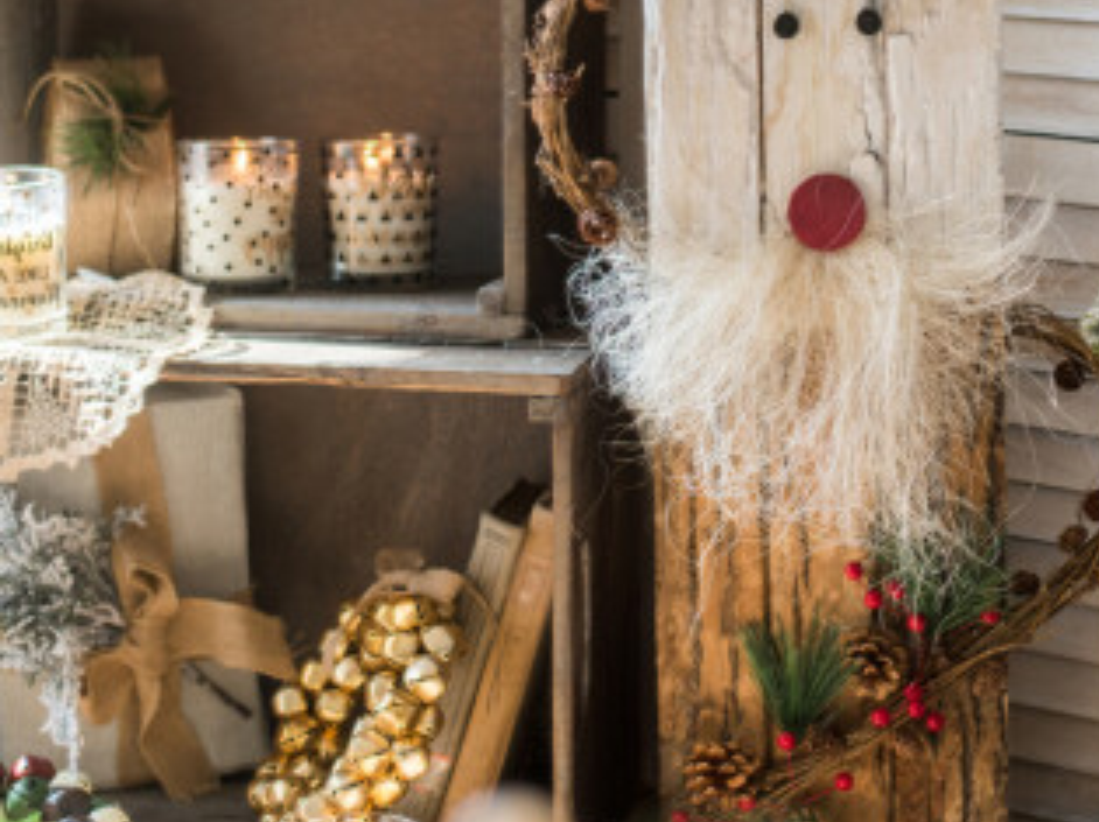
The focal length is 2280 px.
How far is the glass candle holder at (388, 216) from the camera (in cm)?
209.0
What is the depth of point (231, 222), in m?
2.09
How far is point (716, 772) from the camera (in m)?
1.85
